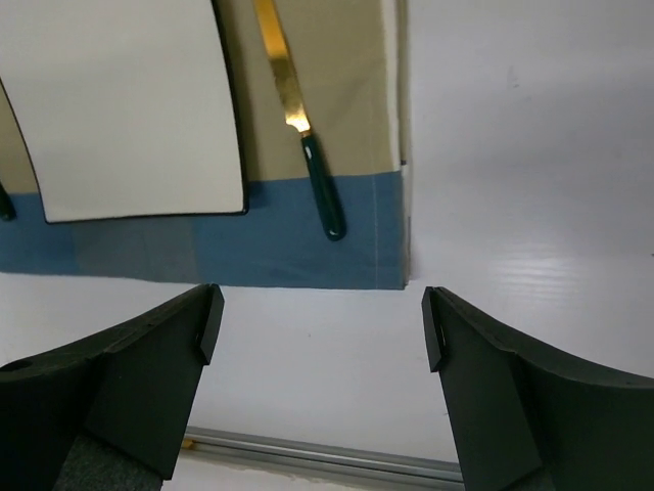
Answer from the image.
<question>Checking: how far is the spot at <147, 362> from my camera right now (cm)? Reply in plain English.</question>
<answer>About 9.9 cm.</answer>
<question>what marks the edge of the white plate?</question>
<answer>it has a thin dark line running around its rim.</answer>
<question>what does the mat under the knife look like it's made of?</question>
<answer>some kind of fabric</answer>
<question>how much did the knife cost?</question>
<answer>i can't tell the knife's price from the photo.</answer>
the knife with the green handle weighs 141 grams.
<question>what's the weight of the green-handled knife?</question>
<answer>it weighs 141 grams.</answer>
